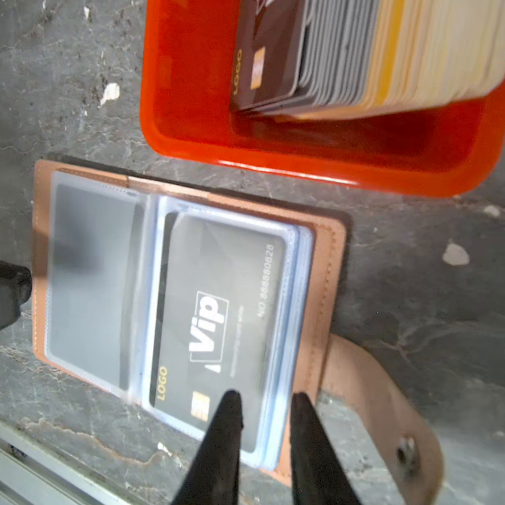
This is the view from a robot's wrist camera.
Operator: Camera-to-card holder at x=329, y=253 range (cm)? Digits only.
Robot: 11.8
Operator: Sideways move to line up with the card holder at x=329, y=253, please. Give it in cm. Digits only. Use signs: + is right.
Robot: 2.4
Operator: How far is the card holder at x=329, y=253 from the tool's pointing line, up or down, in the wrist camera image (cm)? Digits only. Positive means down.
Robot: -2.5
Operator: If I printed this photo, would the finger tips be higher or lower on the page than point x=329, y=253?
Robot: lower
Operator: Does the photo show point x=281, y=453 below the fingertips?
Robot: yes
